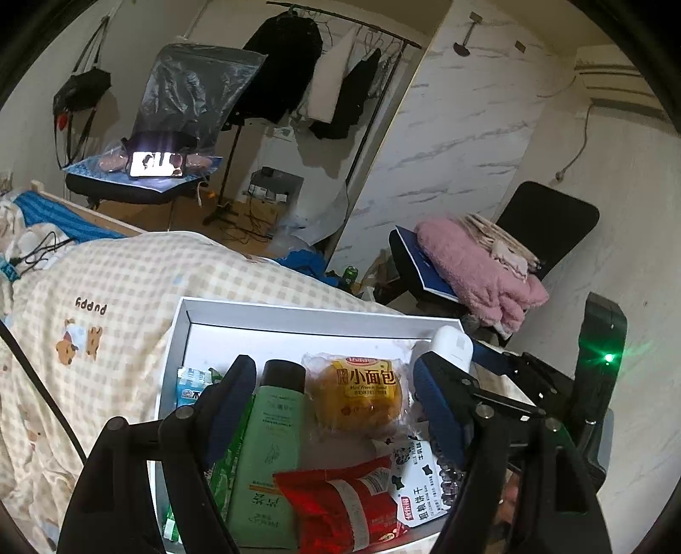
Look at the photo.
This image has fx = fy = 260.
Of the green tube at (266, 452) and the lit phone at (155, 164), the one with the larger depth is the lit phone.
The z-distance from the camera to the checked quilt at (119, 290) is 19.2 cm.
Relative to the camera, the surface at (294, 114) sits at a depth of 128.2 cm.
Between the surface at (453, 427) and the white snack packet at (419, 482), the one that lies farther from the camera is the white snack packet at (419, 482).
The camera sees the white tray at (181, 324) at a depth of 18.0 cm.
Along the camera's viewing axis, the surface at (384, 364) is 19.5 cm out.
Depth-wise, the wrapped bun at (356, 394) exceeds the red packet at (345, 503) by 5.8 cm.
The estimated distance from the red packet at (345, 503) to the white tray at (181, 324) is 17.2 cm.
